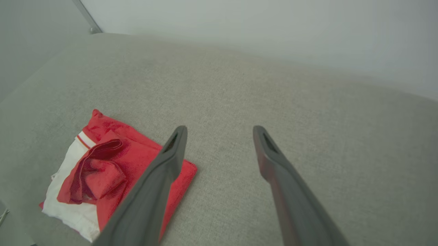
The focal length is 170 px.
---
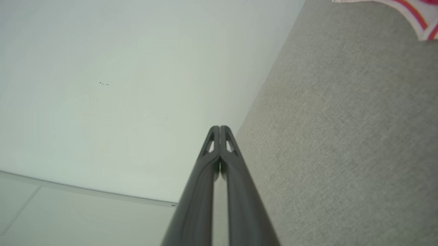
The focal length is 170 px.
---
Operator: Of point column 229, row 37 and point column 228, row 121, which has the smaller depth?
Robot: The closer one is point column 229, row 37.
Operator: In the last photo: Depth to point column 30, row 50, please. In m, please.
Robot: 0.492 meters from the camera.
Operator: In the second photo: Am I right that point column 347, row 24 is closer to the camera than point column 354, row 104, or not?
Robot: No.
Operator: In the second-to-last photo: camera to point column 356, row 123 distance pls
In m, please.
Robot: Maybe 0.273 meters.
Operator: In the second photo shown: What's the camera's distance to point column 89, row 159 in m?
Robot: It's 0.777 meters away.
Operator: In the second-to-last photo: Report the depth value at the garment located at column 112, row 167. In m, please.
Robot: The garment located at column 112, row 167 sits about 0.224 meters away.
